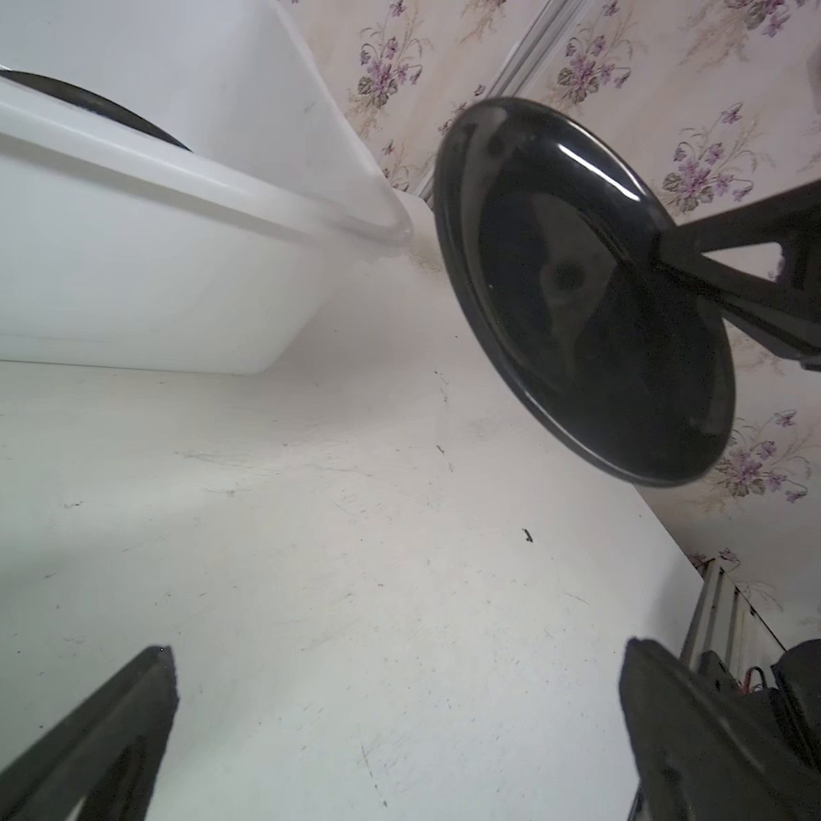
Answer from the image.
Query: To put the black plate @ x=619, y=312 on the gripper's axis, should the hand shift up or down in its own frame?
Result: Up.
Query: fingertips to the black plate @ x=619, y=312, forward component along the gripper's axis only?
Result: Approx. 0.146 meters.
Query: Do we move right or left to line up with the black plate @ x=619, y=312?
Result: Right.
